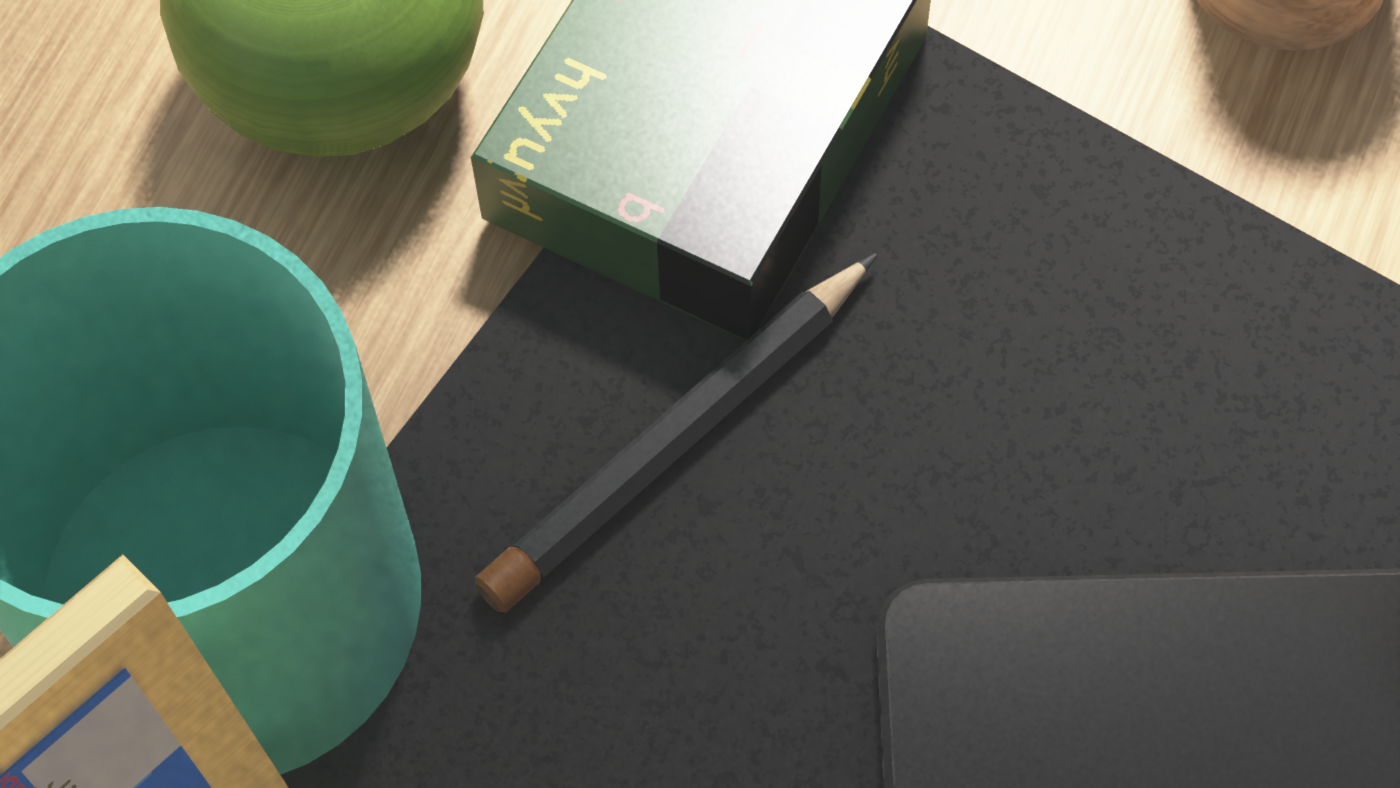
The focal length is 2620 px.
depth from camera for the pencil at (664, 441)
Reply in plain English.
Answer:
From the lens, the pencil at (664, 441) is about 55.5 cm away.
Let me know whether the point at (365, 74) is farther from the camera than 20 cm.
Answer:
Yes.
Is the distance from the camera to the point at (45, 605) greater than the distance to the point at (1239, 787)?
Answer:
No.
Would the point at (634, 241) be more than 100 cm from the camera in this shot?
Answer:
No.
Along the viewing direction, how far away is the point at (334, 132)? Reply in plain English.
Answer:
The distance from the camera to the point at (334, 132) is 56.4 cm.
At what distance from the camera does the point at (209, 539) appear? Reply in plain English.
Answer:
The distance from the camera to the point at (209, 539) is 55.3 cm.
How far does the camera sit from the point at (545, 22)? Reply in plain English.
Answer:
From the viewpoint of this photo, the point at (545, 22) is 61.4 cm away.
Please estimate how far the point at (1239, 787) lies from the point at (45, 605). Reply in plain English.
Answer:
From the point at (1239, 787) to the point at (45, 605) it is 23.6 cm.
